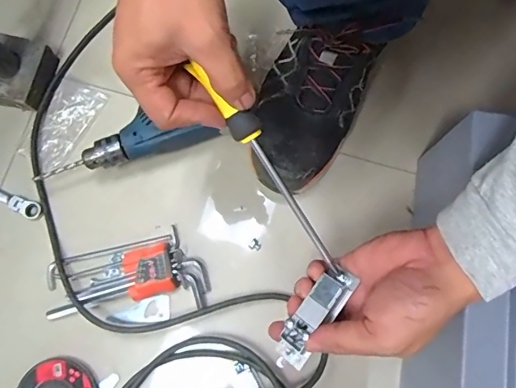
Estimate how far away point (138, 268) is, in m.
0.47
